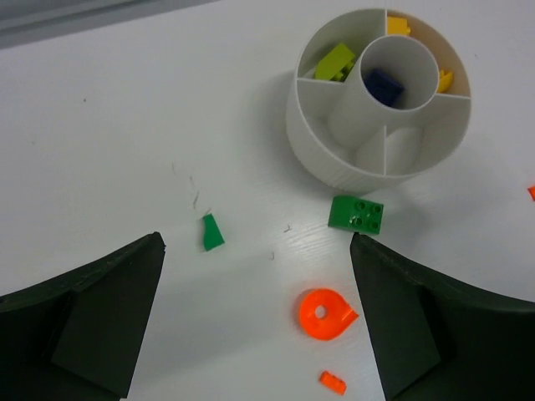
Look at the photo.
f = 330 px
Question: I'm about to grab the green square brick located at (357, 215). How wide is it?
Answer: around 3.4 cm

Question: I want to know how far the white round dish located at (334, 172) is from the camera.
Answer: around 27.8 cm

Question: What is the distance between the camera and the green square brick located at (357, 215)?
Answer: around 32.4 cm

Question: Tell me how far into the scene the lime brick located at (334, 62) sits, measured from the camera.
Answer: around 30.0 cm

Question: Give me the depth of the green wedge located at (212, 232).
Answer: around 31.3 cm

